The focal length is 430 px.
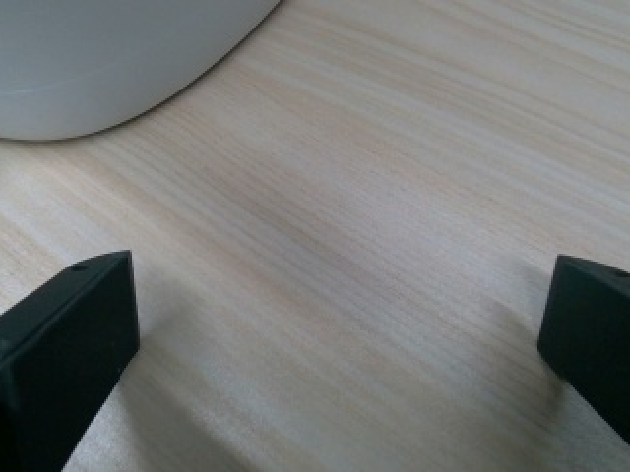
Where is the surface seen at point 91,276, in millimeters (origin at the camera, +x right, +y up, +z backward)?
(-36, -7, -68)

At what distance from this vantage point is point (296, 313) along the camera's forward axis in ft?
0.33

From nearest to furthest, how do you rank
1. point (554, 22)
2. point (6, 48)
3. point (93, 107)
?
point (6, 48) → point (93, 107) → point (554, 22)

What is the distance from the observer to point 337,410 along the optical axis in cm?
9.1

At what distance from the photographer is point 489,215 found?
0.377 ft

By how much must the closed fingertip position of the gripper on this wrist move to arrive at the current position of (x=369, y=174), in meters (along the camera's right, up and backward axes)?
(0.011, 0.024, -0.007)

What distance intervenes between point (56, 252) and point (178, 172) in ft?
0.12

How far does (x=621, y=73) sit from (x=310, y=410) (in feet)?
0.47

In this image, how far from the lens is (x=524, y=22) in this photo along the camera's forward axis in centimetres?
15.1

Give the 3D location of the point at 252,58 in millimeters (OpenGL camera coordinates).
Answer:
(-20, 58, -138)

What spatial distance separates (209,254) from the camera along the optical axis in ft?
0.35

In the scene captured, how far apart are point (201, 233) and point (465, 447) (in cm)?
7.7

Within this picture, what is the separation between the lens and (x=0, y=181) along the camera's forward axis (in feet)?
0.37

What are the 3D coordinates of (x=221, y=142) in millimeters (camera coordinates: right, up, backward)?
(-27, 27, -122)

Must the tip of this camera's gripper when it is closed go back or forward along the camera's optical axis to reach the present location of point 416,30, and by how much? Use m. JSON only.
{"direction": "forward", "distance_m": 0.034}

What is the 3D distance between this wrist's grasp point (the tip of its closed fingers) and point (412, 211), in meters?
0.03

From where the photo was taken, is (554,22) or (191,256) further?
(554,22)

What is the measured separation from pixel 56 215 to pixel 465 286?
0.11 m

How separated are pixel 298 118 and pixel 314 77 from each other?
0.02m

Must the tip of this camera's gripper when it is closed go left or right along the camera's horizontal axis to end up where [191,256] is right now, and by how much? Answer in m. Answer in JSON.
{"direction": "left", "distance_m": 0.034}

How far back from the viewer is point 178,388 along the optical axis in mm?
91

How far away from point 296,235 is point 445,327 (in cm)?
4.2

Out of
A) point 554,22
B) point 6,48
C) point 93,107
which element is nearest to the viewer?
point 6,48

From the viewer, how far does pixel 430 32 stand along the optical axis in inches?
5.79

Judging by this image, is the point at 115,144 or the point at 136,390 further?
the point at 115,144

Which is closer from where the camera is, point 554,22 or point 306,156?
point 306,156

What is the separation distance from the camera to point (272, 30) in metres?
0.14
